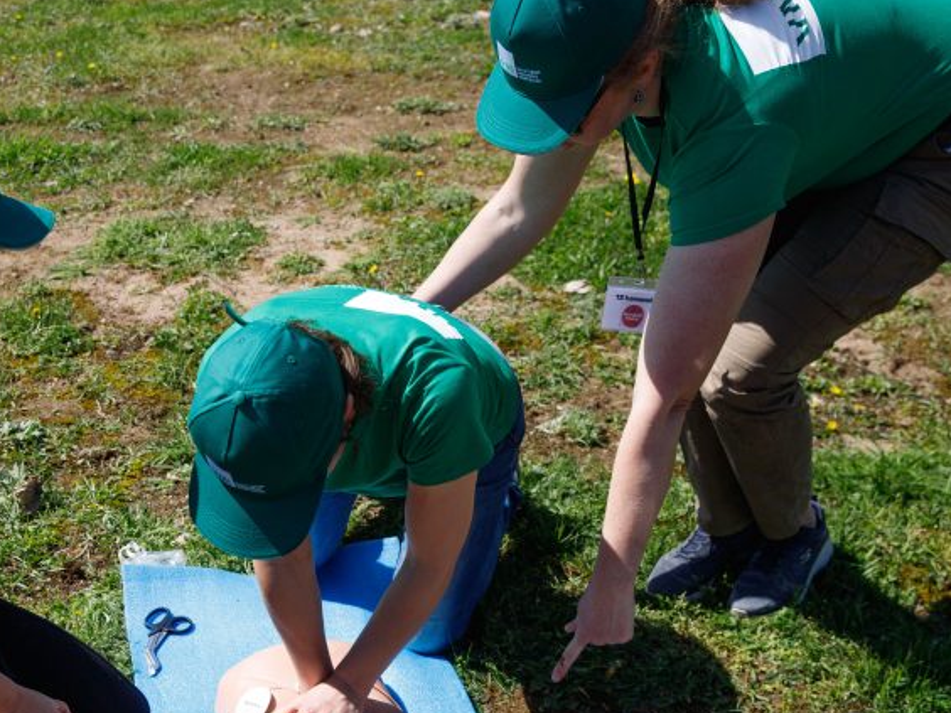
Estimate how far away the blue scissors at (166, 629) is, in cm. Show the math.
Edge pixels: (156, 607), (156, 676)
Physical size across the line of sight ~ 21.8 cm
Size in the image = 676 - 607 = 69 px
Focal length ~ 1160 px
Distance from the camera = focal length * physical size / size in the image = 1160 * 21.8 / 69 = 366.5 cm
